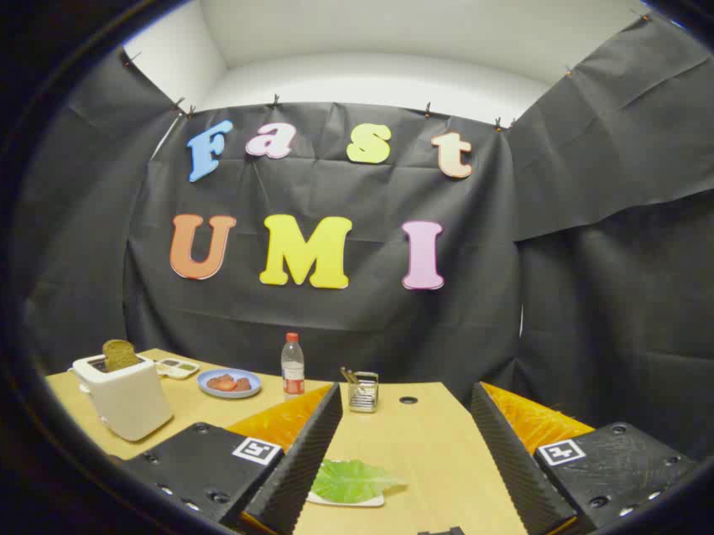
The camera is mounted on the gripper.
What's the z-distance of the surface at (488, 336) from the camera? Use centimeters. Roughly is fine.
98 centimeters

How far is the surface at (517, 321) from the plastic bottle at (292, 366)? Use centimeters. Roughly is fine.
89 centimeters

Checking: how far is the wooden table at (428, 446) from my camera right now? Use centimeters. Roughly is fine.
43 centimeters

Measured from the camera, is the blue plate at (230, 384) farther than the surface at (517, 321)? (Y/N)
N

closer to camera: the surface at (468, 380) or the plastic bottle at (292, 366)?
The plastic bottle at (292, 366)

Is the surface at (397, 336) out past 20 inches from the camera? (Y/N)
Y

